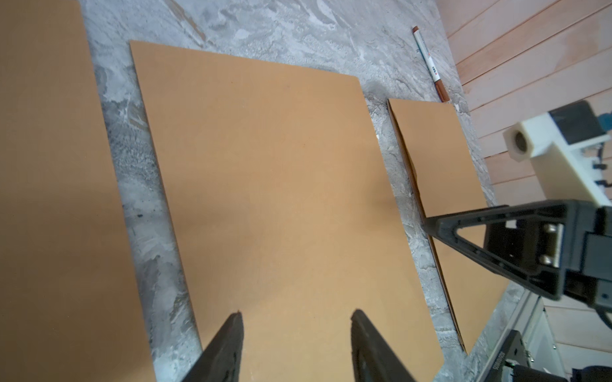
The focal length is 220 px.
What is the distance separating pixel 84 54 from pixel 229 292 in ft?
0.535

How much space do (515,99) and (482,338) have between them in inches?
19.04

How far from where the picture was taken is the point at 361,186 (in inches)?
9.69

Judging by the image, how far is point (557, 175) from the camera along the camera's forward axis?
188mm

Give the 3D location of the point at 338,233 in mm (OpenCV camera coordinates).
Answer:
(30, 39, 214)

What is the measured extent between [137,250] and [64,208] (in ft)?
0.129

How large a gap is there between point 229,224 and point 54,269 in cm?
8.8

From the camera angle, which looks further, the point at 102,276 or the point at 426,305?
the point at 426,305

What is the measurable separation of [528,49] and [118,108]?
72.6 cm

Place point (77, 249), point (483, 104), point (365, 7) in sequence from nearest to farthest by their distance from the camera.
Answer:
point (77, 249), point (365, 7), point (483, 104)

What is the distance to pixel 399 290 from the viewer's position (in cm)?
24.7

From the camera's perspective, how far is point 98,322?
0.353 feet

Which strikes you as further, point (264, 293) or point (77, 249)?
point (264, 293)

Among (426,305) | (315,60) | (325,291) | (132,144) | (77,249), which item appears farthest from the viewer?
(426,305)

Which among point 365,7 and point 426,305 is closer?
point 426,305

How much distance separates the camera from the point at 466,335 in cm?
30.2

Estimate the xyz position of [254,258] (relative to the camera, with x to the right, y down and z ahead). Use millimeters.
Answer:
(-39, 47, 161)

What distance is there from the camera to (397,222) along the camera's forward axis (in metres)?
0.270

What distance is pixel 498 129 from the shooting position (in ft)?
1.796

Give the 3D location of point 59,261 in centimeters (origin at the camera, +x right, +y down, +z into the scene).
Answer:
(-12.3, 3.3, 10.4)

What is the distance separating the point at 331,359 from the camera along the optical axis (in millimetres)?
181

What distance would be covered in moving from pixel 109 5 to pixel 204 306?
0.637 feet

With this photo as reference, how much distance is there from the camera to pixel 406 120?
32.7 cm
